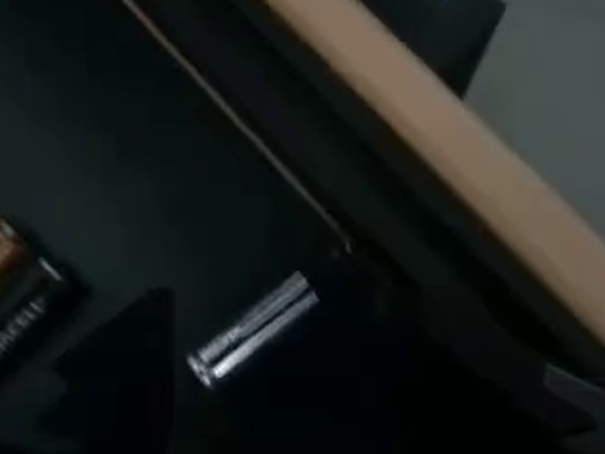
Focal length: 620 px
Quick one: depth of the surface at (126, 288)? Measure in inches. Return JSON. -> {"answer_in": 5.7}
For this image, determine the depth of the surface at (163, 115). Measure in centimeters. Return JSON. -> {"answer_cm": 15.2}
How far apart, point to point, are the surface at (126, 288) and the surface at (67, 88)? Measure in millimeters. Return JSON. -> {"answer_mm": 55}
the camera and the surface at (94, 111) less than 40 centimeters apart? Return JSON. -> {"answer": true}
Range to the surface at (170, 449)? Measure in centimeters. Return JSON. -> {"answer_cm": 13.9}
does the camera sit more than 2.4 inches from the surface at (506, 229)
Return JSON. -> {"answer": true}
